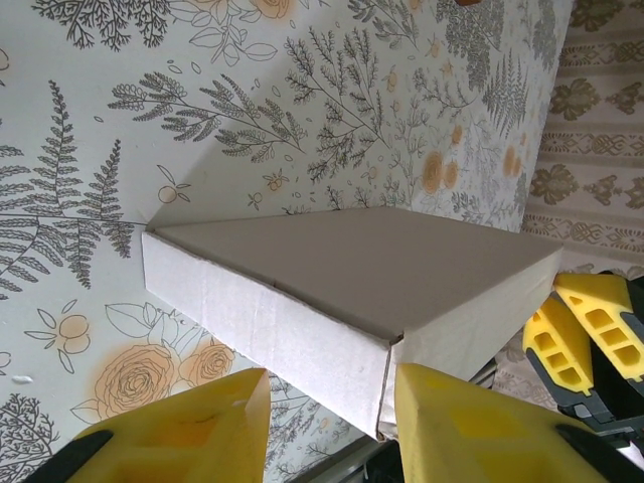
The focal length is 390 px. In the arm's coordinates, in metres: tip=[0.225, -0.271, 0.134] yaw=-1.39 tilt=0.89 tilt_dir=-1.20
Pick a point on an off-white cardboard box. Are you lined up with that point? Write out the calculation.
Off-white cardboard box: pixel (332, 297)
Spot straight below the gripper: (116, 273)
Offset right in the image: about 0.024 m
Offset up in the image: about 0.008 m, ignoring height (the point only appears below the landing spot because of the viewpoint)
Image right, in the arm's axes = (cos(yaw), sin(yaw)) = (cos(-1.39), sin(-1.39)) = (0.180, -0.984)
Image up, in the arm's axes = (-sin(yaw), cos(yaw)) = (0.984, 0.180)
Move = offset right * image right + offset up * image up = 0.024 * (0.180, -0.984) + 0.008 * (0.984, 0.180) = (0.012, -0.022) m
New position = tip + move = (0.225, -0.271) + (0.012, -0.022) = (0.237, -0.293) m
Length of the move = sqrt(0.012^2 + (-0.022)^2) = 0.025 m
Lined up (within 0.02 m)? 0.025 >= 0.02, so no
